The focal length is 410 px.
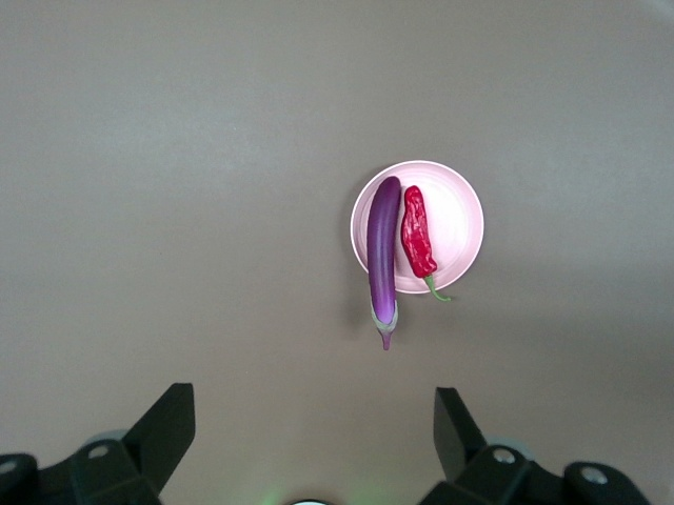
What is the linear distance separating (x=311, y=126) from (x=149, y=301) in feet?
1.231

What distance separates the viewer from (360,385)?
26.52 inches

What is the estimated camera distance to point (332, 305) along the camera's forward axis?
0.652m

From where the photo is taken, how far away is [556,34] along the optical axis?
0.592 metres

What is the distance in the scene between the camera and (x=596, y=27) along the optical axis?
59.1cm

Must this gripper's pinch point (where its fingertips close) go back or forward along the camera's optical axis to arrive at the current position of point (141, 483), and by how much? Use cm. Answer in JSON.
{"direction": "back", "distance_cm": 7.8}

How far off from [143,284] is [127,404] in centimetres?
21.0

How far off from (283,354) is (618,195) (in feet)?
1.916

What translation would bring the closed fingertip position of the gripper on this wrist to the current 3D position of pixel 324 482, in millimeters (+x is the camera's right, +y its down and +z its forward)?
(-16, 327, 536)

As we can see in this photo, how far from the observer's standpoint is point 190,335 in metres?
0.658

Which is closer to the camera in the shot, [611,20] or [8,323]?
[611,20]

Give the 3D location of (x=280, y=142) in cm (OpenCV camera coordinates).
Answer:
(-9.0, -17.2, 61.2)

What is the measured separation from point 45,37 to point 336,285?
55.8 cm

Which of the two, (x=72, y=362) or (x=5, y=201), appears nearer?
(x=5, y=201)

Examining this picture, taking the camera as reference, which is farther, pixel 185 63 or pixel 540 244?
pixel 540 244

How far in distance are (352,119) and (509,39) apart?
257 mm

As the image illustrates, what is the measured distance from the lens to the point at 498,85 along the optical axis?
0.603 m

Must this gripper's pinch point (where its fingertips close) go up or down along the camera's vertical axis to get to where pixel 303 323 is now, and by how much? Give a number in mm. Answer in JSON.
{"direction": "down", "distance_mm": 45}

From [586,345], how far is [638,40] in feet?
1.544

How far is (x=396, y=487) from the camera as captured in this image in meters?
0.702

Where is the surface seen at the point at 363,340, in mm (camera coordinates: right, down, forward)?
(38, 135, 662)

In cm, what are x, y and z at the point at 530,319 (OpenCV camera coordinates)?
(30.8, 10.1, 65.8)

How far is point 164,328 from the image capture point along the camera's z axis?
2.151ft

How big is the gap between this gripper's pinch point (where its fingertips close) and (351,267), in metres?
0.482

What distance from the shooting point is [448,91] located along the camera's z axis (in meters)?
0.603
